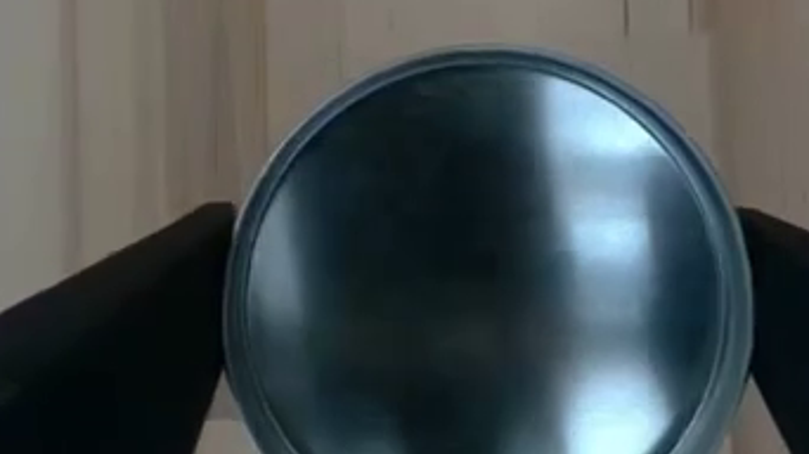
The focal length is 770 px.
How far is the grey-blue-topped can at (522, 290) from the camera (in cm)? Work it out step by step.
True size ≈ 6.6 cm
Edge pixels: (228, 290), (748, 290)
Size in pixels = 748 - 228 = 520 px
Distance from the camera = focal length * true size / size in pixels = 770 * 6.6 / 520 = 9.8 cm
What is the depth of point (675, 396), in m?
0.09
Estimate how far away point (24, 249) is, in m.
0.18
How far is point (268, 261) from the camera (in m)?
0.10
